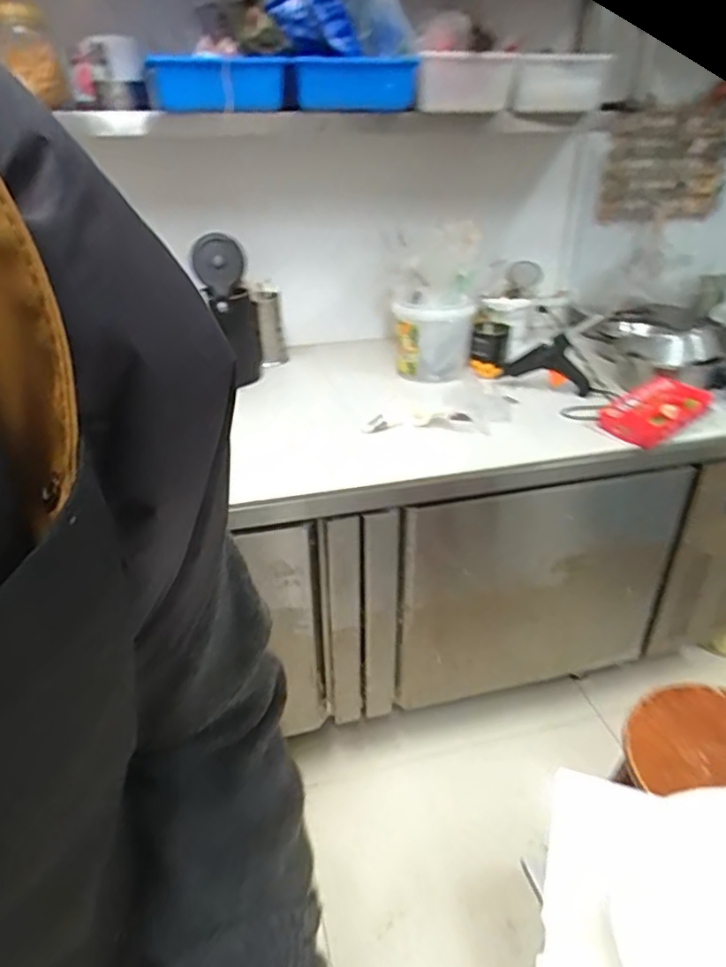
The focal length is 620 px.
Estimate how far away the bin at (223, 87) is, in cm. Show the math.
Opposite edges: (146, 83), (284, 83)
Real size: about 27.1 cm
Size in pixels = 284 - 146 = 138 px
Distance from the camera = focal length * real size / size in pixels = 620 * 27.1 / 138 = 121.8 cm
